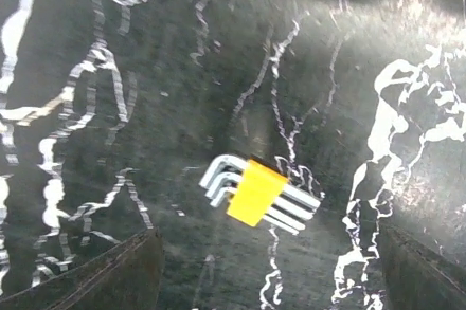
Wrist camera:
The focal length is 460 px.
Operator: Give me the width of the yellow holder at pixel (261, 185), please.
[A] 0.044 metres
[B] 0.095 metres
[C] 0.206 metres
[D] 0.020 metres
Robot: [D] 0.020 metres
Operator: Estimate the distance from the camera to the yellow holder at pixel (261, 185).
[A] 2.242 metres
[B] 1.063 metres
[C] 0.504 metres
[D] 0.239 metres
Robot: [D] 0.239 metres
